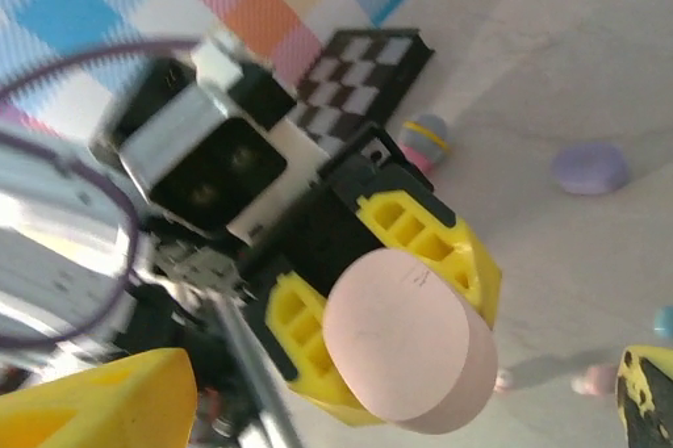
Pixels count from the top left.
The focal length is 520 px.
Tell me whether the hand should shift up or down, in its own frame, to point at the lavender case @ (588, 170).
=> down
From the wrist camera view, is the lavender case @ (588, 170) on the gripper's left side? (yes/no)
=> no
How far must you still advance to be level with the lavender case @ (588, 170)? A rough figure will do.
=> 0.32 metres
